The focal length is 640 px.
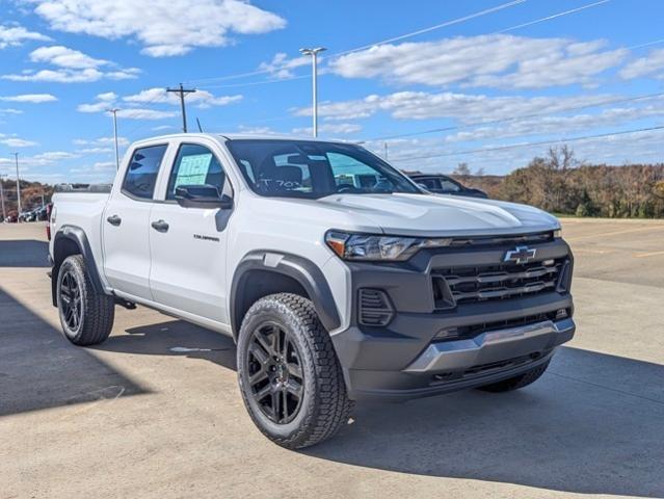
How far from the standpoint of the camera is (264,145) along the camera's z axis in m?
4.80

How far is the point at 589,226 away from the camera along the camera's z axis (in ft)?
76.9

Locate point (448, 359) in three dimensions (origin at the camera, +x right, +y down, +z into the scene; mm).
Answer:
(602, 567, 3289)

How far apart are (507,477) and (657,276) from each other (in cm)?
858

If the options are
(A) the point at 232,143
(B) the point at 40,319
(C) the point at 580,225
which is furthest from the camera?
(C) the point at 580,225

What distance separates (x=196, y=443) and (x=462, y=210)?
214 centimetres

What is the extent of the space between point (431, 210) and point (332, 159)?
1478 mm

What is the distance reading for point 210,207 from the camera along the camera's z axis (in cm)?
426

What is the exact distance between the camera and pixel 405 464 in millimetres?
3580

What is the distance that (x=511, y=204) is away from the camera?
438 cm

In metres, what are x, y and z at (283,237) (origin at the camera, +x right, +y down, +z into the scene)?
(-0.29, -0.07, 3.72)

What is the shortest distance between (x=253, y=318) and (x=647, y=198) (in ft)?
98.5

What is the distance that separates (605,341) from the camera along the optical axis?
630 centimetres

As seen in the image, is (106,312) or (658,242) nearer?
(106,312)

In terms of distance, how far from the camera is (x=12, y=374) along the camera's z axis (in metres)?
5.23

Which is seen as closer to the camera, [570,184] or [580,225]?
[580,225]

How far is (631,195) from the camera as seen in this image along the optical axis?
99.5ft

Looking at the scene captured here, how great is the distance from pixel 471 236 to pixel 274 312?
119 cm

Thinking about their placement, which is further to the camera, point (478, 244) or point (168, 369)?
point (168, 369)

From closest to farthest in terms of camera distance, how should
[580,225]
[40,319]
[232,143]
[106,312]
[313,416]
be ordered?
1. [313,416]
2. [232,143]
3. [106,312]
4. [40,319]
5. [580,225]

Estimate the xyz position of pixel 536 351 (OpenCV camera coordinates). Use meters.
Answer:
(1.22, 0.61, 3.79)

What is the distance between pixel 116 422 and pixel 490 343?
2.47 metres

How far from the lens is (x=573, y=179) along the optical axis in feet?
112
